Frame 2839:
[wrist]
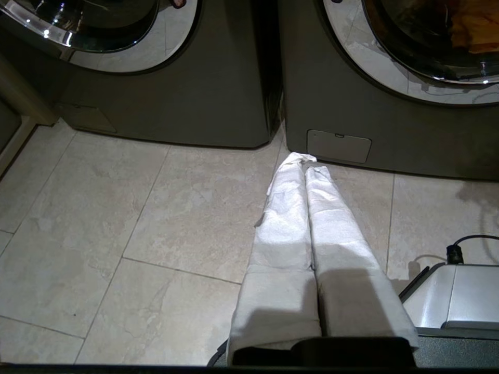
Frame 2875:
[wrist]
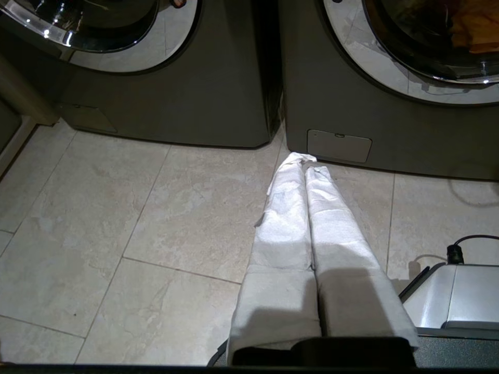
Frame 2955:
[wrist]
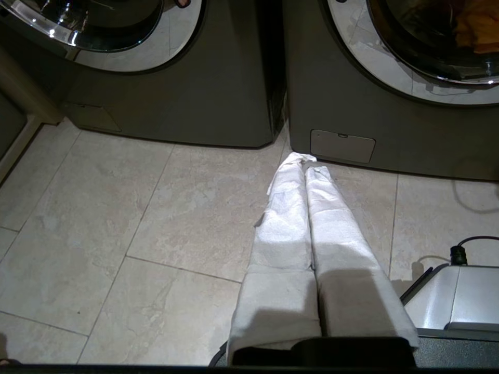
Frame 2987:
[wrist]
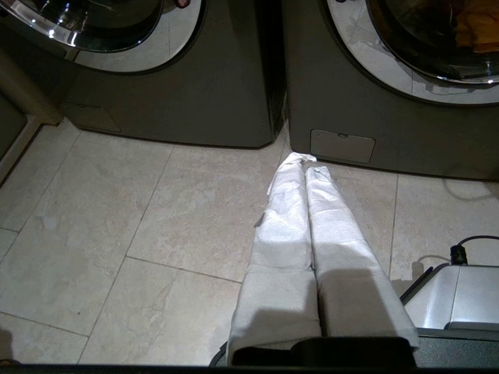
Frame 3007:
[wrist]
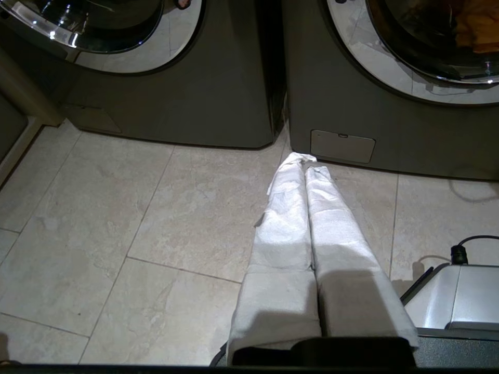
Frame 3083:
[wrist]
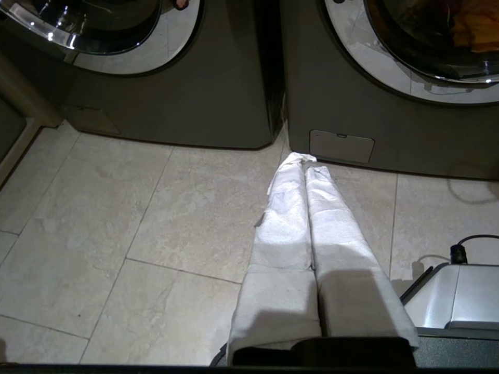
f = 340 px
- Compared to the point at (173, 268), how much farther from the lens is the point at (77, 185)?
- Roughly 9.9 inches.
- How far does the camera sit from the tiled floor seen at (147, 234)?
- The depth is 43.6 inches.
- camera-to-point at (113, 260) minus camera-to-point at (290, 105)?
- The point at (113, 260) sits 8.2 inches further back.
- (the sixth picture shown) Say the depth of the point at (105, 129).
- Approximately 50.7 inches.
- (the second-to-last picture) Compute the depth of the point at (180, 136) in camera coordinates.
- I'd say 47.1 inches.
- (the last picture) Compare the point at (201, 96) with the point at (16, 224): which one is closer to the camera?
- Looks like the point at (201, 96).
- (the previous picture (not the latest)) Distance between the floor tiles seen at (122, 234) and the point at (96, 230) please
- Around 4.0 inches, point to point.
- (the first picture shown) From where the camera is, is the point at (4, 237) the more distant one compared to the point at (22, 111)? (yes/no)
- no
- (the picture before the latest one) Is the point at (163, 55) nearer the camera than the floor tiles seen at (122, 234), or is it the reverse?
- That would be the point at (163, 55).
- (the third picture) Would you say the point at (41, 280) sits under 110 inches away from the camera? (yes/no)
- yes
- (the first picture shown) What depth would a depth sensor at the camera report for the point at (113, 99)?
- That's 42.7 inches.
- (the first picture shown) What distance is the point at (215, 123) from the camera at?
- Close to 41.5 inches.
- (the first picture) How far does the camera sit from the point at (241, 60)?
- 31.8 inches.
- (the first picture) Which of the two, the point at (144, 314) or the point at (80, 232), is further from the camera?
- Farther: the point at (80, 232)
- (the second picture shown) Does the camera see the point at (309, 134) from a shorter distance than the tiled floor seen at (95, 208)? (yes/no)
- yes
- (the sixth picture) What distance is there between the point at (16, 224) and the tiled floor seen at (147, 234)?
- Around 20.5 inches.
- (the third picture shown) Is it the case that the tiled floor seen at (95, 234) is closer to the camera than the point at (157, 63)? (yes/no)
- no
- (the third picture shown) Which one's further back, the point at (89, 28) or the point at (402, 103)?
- The point at (89, 28) sits farther back.
